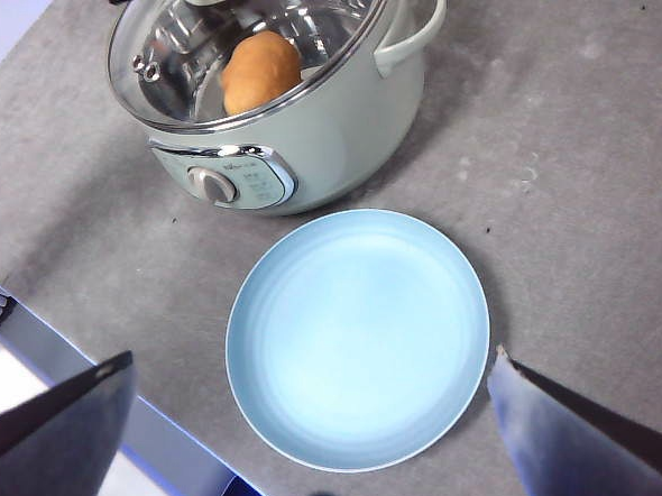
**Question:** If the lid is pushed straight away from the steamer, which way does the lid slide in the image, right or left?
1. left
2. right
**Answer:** 1

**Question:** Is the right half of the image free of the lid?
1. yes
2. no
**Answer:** 1

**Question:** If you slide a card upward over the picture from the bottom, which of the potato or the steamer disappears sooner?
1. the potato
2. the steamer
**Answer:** 2

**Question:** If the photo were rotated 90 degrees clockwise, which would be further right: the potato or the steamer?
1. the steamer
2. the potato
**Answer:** 2

